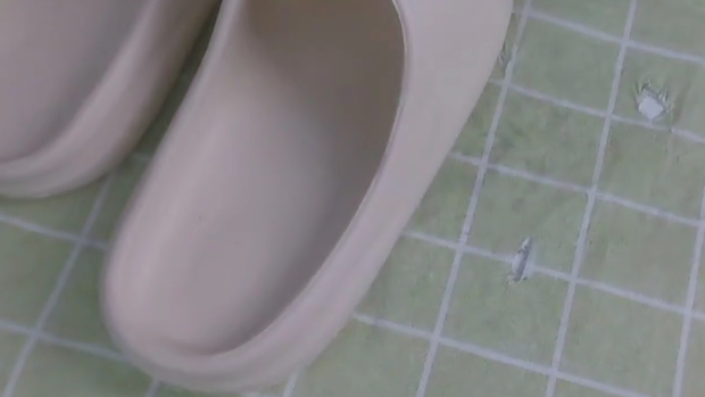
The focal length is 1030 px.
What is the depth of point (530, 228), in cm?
43.6
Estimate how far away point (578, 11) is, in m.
0.486
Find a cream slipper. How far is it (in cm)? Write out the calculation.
Position in the image: (366, 2)
Opposite edges: (200, 67), (434, 171)
Size in the image = √((434 - 200)² + (171 - 67)²) = 256 px
Real size ≈ 10.2 cm
Depth = focal length × real size / size in the image = 1030 × 10.2 / 256 = 41.0 cm
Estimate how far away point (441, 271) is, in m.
0.424
